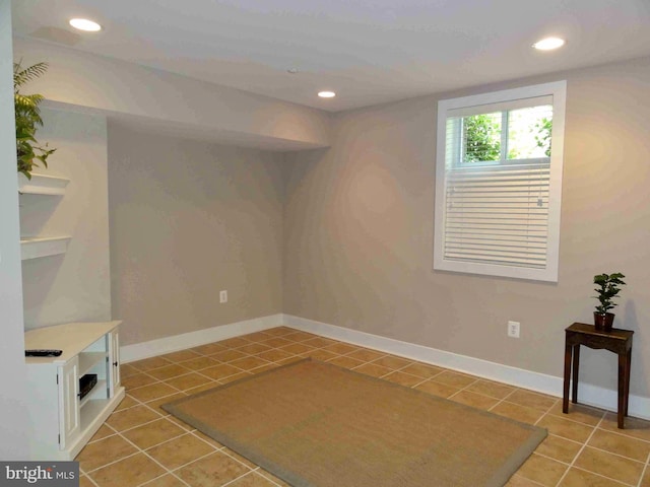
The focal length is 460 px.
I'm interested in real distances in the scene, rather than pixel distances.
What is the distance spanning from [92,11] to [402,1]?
1582mm

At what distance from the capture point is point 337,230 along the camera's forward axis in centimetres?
484

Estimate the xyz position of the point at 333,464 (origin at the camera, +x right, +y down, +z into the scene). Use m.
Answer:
(0.05, 1.19, 2.48)

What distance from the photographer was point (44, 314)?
3.08 m

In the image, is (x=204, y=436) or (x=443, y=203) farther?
(x=443, y=203)

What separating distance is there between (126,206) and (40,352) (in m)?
1.80

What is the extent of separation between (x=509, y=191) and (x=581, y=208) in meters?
0.54

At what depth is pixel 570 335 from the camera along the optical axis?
3061 millimetres

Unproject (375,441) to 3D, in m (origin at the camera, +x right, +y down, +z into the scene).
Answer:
(0.30, 1.18, 2.72)

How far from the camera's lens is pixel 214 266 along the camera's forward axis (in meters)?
4.78

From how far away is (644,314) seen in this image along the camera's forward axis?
3061 mm

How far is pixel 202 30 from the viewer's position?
2605mm

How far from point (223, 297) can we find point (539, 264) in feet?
10.0

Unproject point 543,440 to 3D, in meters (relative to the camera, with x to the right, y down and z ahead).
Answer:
(1.31, 1.18, 2.75)

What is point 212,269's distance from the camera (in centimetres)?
476

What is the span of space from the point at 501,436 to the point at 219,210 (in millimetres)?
3307

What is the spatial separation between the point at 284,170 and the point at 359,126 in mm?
1169

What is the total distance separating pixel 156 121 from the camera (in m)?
3.52

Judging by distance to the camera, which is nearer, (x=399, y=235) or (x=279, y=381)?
(x=279, y=381)

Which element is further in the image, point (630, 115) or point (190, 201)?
point (190, 201)

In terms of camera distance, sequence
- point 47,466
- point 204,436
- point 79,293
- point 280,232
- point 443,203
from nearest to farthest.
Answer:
point 47,466, point 204,436, point 79,293, point 443,203, point 280,232

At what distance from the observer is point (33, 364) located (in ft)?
7.82

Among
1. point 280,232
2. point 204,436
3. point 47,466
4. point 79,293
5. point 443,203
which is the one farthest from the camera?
point 280,232
